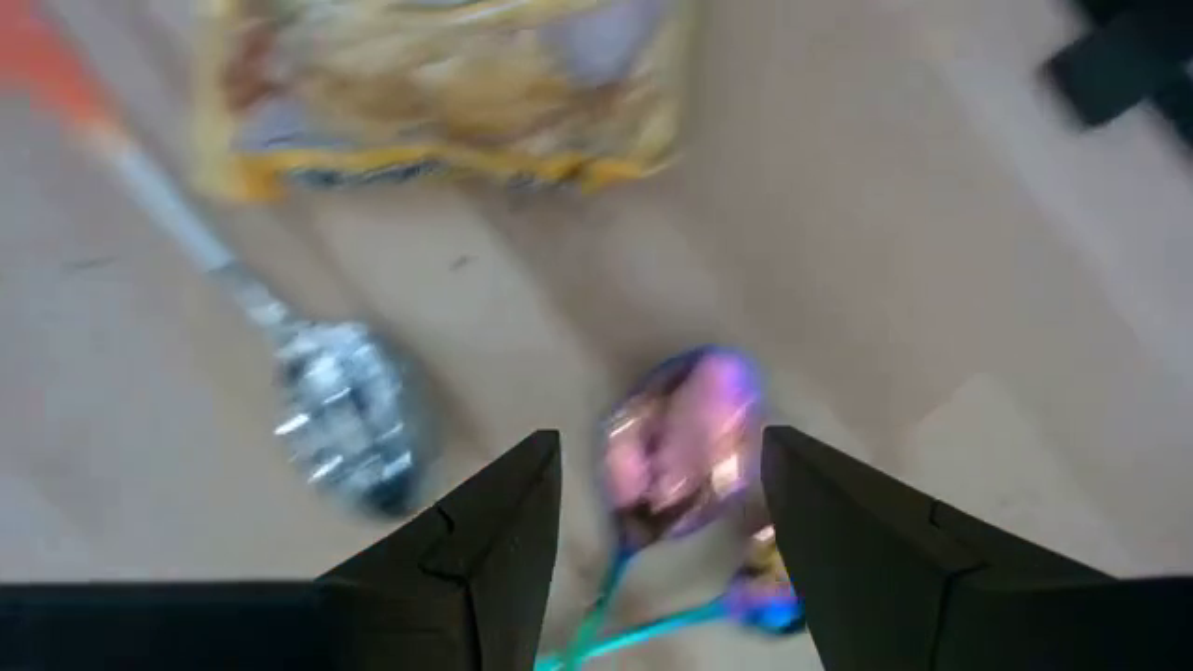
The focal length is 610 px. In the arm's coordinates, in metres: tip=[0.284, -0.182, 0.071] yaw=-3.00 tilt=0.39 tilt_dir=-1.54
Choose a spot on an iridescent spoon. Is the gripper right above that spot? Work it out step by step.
Iridescent spoon: at (681, 448)
Spot straight below the gripper: (629, 418)
Error right in the image ≈ 0.014 m
Error up in the image ≈ -0.008 m
Image right, in the arm's axes = (cos(yaw), sin(yaw)) = (cos(-3.00), sin(-3.00)) = (-0.990, -0.141)
Image up, in the arm's axes = (-sin(yaw), cos(yaw)) = (0.141, -0.990)
Move = error right × image right + error up × image up = 0.014 × (-0.990, -0.141) + (-0.008) × (0.141, -0.990) = (-0.015, 0.006) m
Goal = tip + move = (0.284, -0.182) + (-0.015, 0.006) = (0.269, -0.176) m
Length of the move = √((-0.015)² + 0.006²) = 0.016 m
Lined up (within 0.02 m)? 0.016 < 0.02, so yes
